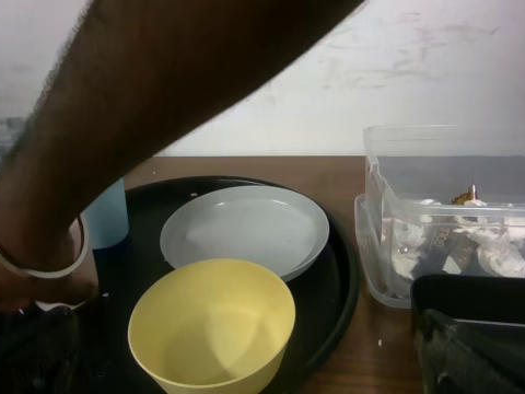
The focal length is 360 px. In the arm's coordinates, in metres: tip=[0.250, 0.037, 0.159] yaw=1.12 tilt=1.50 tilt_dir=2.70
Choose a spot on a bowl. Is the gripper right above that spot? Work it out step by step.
Bowl: pixel (214, 313)
Where the gripper would land: below the image
Gap right in the image ≈ -0.039 m
Gap up in the image ≈ 0.153 m
Image right, in the arm's axes = (cos(yaw), sin(yaw)) = (cos(1.12), sin(1.12)) = (0.436, 0.900)
Image up, in the arm's axes = (-sin(yaw), cos(yaw)) = (-0.900, 0.436)
Move = gap right × image right + gap up × image up = -0.039 × (0.436, 0.900) + 0.153 × (-0.900, 0.436) = (-0.155, 0.032) m
Target = tip + move = (0.250, 0.037) + (-0.155, 0.032) = (0.095, 0.069) m
Length of the move = √((-0.155)² + 0.032²) = 0.158 m
Lined up (within 0.02 m)? 0.158 ≥ 0.02, so no
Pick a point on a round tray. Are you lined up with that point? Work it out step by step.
Round tray: pixel (131, 264)
Where the gripper would land: below the image
Gap right in the image ≈ -0.140 m
Gap up in the image ≈ 0.240 m
Image right, in the arm's axes = (cos(yaw), sin(yaw)) = (cos(1.12), sin(1.12)) = (0.436, 0.900)
Image up, in the arm's axes = (-sin(yaw), cos(yaw)) = (-0.900, 0.436)
Move = gap right × image right + gap up × image up = -0.140 × (0.436, 0.900) + 0.240 × (-0.900, 0.436) = (-0.277, -0.021) m
Target = tip + move = (0.250, 0.037) + (-0.277, -0.021) = (-0.027, 0.016) m
Length of the move = √((-0.277)² + (-0.021)²) = 0.278 m
Lined up (within 0.02 m)? 0.278 ≥ 0.02, so no
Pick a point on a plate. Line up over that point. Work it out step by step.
Plate: pixel (260, 224)
Where the gripper would land: below the image
Gap right in the image ≈ 0.005 m
Gap up in the image ≈ 0.299 m
Image right, in the arm's axes = (cos(yaw), sin(yaw)) = (cos(1.12), sin(1.12)) = (0.436, 0.900)
Image up, in the arm's axes = (-sin(yaw), cos(yaw)) = (-0.900, 0.436)
Move = gap right × image right + gap up × image up = 0.005 × (0.436, 0.900) + 0.299 × (-0.900, 0.436) = (-0.267, 0.135) m
Target = tip + move = (0.250, 0.037) + (-0.267, 0.135) = (-0.017, 0.172) m
Length of the move = √((-0.267)² + 0.135²) = 0.299 m
Lined up before moving (within 0.02 m)? 0.299 ≥ 0.02, so no
